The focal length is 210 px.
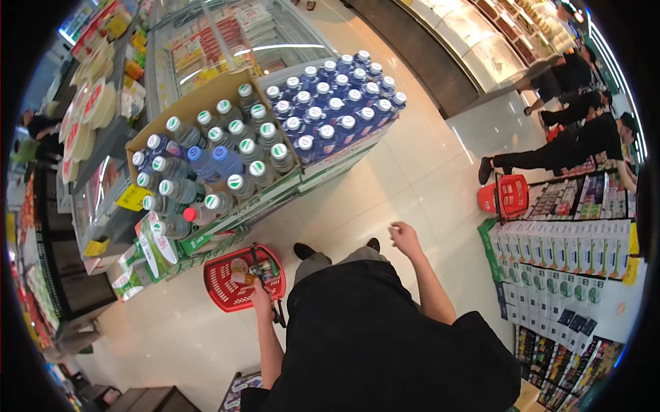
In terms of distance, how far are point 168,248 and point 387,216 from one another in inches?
53.40

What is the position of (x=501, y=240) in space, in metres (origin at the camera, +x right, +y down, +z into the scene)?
(1.375, 0.242, 1.253)

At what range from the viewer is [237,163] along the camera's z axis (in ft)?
1.700

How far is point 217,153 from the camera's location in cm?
40.8

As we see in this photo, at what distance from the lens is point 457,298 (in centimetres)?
151.1

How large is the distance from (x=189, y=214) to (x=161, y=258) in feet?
1.757

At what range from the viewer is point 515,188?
1.334 m

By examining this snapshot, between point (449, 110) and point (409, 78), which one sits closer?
point (449, 110)

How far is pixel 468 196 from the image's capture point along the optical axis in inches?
60.02

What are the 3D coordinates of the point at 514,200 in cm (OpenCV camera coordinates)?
(167.8, -8.3, 135.8)

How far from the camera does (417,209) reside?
1475 mm

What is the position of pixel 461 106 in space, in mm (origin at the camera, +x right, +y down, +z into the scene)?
(1012, -790, 1236)

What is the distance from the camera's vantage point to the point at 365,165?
4.901ft

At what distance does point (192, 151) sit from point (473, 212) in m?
1.926

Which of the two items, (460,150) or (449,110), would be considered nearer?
(449,110)

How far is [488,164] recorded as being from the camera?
1478 millimetres

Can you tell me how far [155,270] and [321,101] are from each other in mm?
970

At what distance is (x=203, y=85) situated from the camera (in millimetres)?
384

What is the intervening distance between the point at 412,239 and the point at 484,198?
1385 mm

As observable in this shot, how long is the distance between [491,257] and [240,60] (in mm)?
2356
